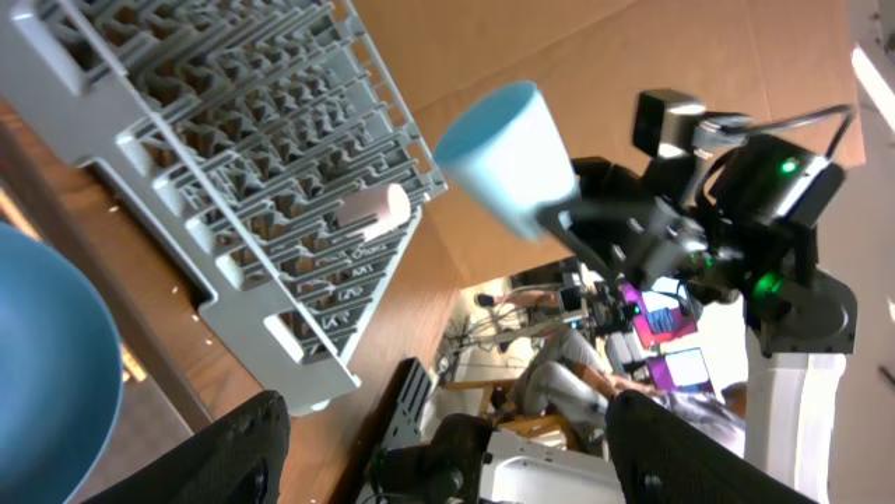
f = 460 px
**Question:** How far is the blue plate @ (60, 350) from the end of the gripper fingers?
1: 34 centimeters
2: 4 centimeters
3: 17 centimeters
4: 8 centimeters
**Answer:** 1

**Question:** Would a 44 centimeters advance of the TCP along its approach vector fall short of the light-blue cup @ (501, 154)?
1: No
2: Yes
**Answer:** 1

**Question:** The light-blue cup @ (501, 154): lateral and vertical shift needed to align the TCP?
1: right 3 centimeters and up 1 centimeter
2: left 3 centimeters and up 1 centimeter
**Answer:** 1

